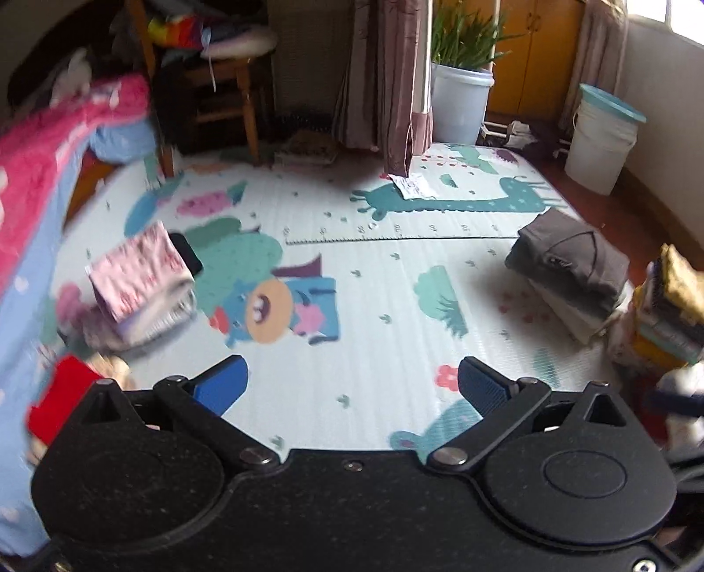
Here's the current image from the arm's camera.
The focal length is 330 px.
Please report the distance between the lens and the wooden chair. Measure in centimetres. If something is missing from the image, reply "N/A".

93 cm.

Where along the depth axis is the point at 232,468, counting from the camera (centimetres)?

Around 6 cm.

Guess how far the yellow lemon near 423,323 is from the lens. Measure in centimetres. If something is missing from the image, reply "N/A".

N/A

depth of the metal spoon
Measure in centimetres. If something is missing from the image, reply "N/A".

N/A

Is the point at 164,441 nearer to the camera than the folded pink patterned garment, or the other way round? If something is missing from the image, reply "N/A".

The point at 164,441 is nearer.

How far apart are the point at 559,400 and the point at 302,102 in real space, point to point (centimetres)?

It comes to 155 cm.

